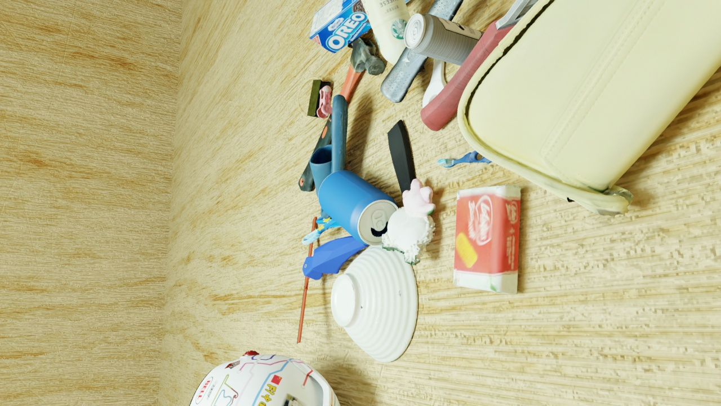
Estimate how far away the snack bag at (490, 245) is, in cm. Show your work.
Opposite edges: (490, 186), (485, 290)
True size across the view ≈ 11.5 cm
Size in pixels = √((490 − 485)² + (290 − 186)²) = 104 px
Focal length ≈ 520 px
Depth = focal length × true size ÷ size in pixels = 520 × 11.5 ÷ 104 = 57.5 cm
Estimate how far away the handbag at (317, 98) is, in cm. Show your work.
Opposite edges: (322, 80), (313, 117)
True size across the view ≈ 7.8 cm
Size in pixels = √((322 − 313)² + (117 − 80)²) = 38 px
Depth = focal length × true size ÷ size in pixels = 520 × 7.8 ÷ 38 = 106.7 cm
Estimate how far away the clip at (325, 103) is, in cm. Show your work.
Opposite edges: (324, 85), (323, 118)
True size across the view ≈ 5.9 cm
Size in pixels = √((324 − 323)² + (118 − 85)²) = 33 px
Depth = focal length × true size ÷ size in pixels = 520 × 5.9 ÷ 33 = 93.0 cm
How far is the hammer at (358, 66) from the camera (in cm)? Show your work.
Opposite edges: (378, 50), (298, 186)
True size across the view ≈ 29.0 cm
Size in pixels = √((378 − 298)² + (186 − 50)²) = 158 px
Depth = focal length × true size ÷ size in pixels = 520 × 29.0 ÷ 158 = 95.4 cm
